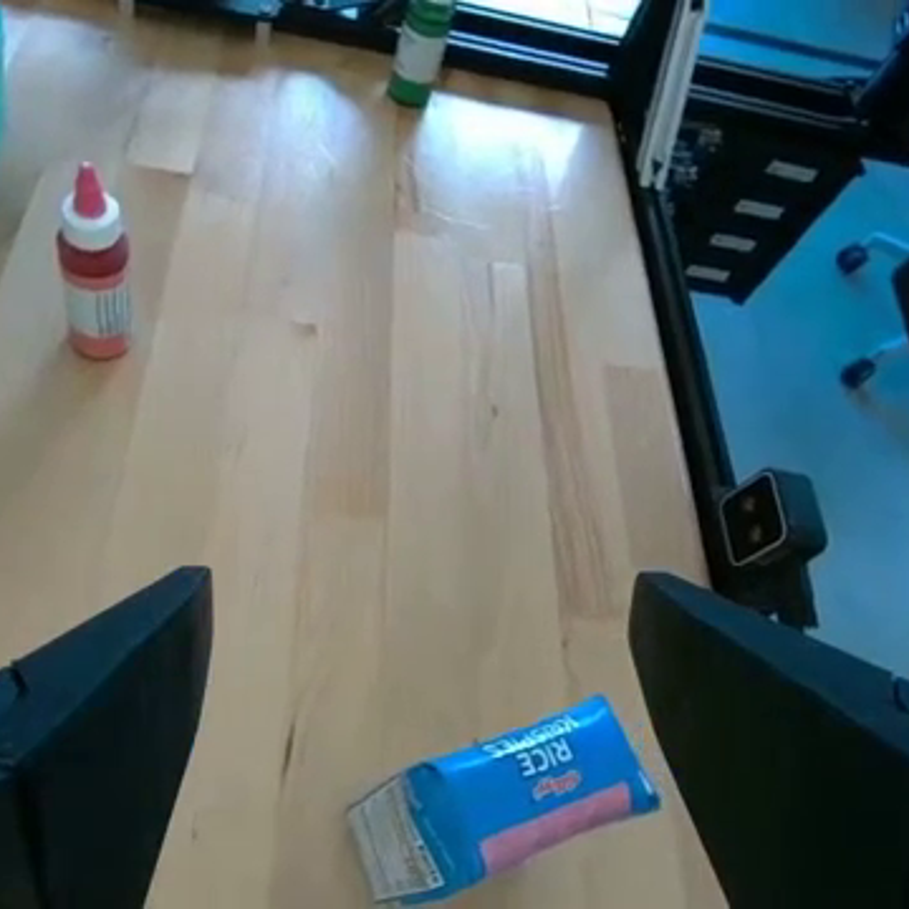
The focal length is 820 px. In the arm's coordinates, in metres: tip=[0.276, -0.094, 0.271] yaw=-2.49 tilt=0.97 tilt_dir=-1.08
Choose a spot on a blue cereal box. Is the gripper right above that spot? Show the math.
Blue cereal box: at (541, 784)
Spot straight below the gripper: (219, 887)
Error right in the image ≈ 0.086 m
Error up in the image ≈ 0.015 m
Image right, in the arm's axes = (cos(yaw), sin(yaw)) = (cos(-2.49), sin(-2.49)) = (-0.795, -0.606)
Image up, in the arm's axes = (-sin(yaw), cos(yaw)) = (0.606, -0.795)
Move = error right · image right + error up · image up = 0.086 · (-0.795, -0.606) + 0.015 · (0.606, -0.795) = (-0.059, -0.064) m
Target = tip + move = (0.276, -0.094) + (-0.059, -0.064) = (0.217, -0.158) m
Distance to move = √((-0.059)² + (-0.064)²) = 0.087 m
Lined up (within 0.02 m)? 0.087 ≥ 0.02, so no
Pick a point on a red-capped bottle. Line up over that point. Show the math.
Red-capped bottle: at (92, 241)
Spot straight below the gripper: (219, 887)
Error right in the image ≈ -0.092 m
Error up in the image ≈ 0.262 m
Image right, in the arm's axes = (cos(yaw), sin(yaw)) = (cos(-2.49), sin(-2.49)) = (-0.795, -0.606)
Image up, in the arm's axes = (-sin(yaw), cos(yaw)) = (0.606, -0.795)
Move = error right · image right + error up · image up = -0.092 · (-0.795, -0.606) + 0.262 · (0.606, -0.795) = (0.232, -0.153) m
Target = tip + move = (0.276, -0.094) + (0.232, -0.153) = (0.508, -0.247) m
Distance to move = √(0.232² + (-0.153)²) = 0.278 m
Lined up before the move (within 0.02 m)? 0.278 ≥ 0.02, so no
